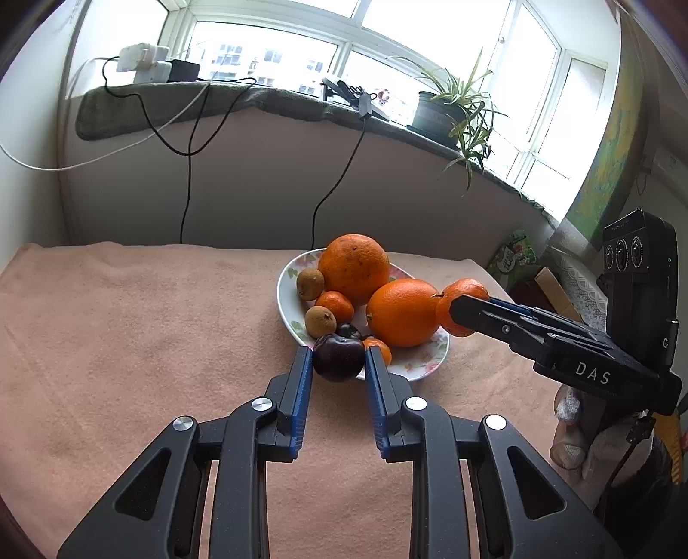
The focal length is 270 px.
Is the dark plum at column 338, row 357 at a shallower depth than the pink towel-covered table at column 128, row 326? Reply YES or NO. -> YES.
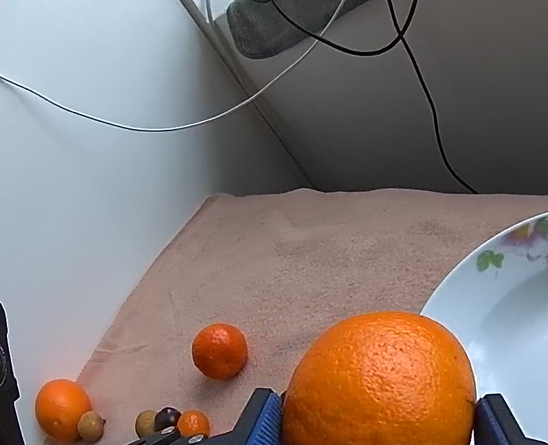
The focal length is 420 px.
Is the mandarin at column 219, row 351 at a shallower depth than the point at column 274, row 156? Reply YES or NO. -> YES.
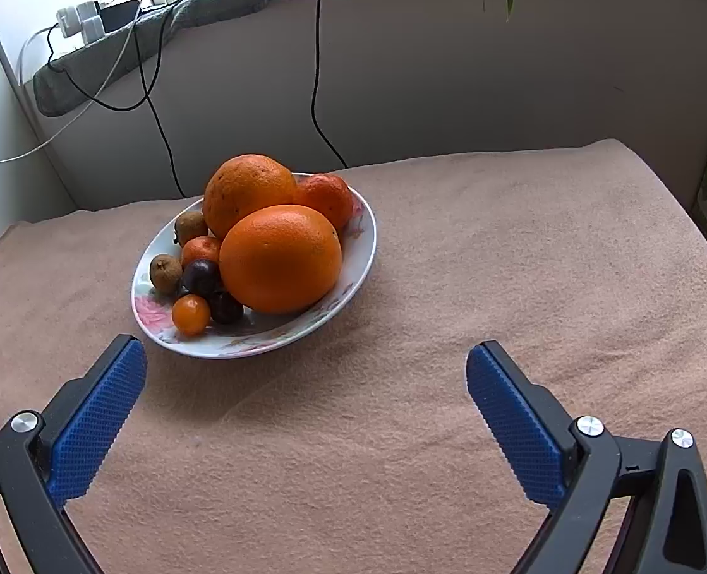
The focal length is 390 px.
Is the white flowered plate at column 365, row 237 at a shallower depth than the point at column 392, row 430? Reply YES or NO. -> NO.
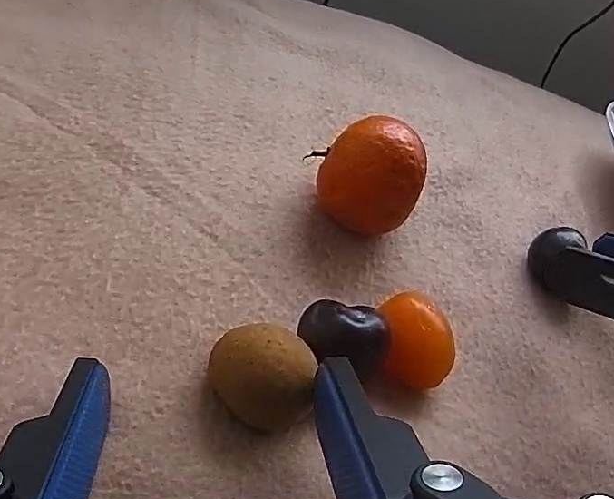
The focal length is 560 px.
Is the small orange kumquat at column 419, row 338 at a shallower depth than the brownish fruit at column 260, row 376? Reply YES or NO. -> NO.
